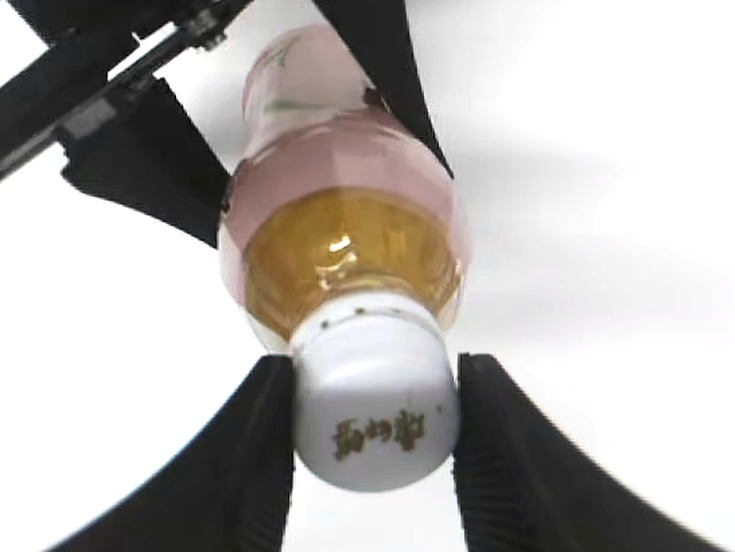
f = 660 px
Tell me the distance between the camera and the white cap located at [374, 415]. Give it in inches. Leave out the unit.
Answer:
4.1
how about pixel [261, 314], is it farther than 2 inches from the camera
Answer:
yes
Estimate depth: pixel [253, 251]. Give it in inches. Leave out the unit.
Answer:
5.4
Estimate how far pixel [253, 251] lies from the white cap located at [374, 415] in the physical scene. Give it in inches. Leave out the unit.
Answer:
1.9
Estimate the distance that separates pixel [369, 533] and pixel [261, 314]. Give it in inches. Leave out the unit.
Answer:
9.0
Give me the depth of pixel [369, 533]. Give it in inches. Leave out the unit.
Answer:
13.1
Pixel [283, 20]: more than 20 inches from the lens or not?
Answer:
no
